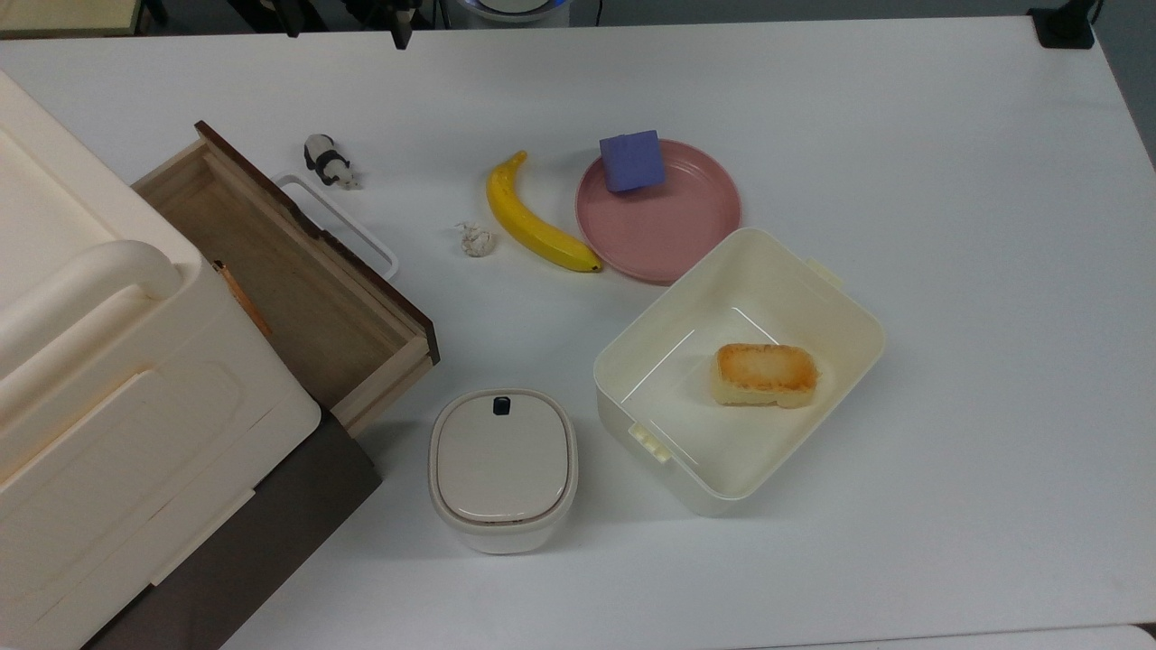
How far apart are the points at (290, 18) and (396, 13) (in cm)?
10.1
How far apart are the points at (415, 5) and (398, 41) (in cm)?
4.6
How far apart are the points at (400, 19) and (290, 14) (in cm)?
9.9
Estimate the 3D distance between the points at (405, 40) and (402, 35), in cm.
0.4
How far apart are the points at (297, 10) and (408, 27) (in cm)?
9.9
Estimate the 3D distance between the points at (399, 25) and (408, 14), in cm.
1.1
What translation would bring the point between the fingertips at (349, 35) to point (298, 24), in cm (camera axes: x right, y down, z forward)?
-4.1, -1.0, 0.2
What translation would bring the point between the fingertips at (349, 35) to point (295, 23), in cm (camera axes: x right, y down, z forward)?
-4.2, -0.9, -0.2
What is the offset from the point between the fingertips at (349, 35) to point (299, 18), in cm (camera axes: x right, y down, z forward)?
-4.1, -1.5, 0.3
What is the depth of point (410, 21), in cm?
62.0
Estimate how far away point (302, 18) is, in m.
0.652
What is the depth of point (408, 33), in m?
0.622
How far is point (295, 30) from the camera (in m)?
0.645
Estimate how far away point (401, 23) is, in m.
0.611
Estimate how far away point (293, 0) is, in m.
0.636
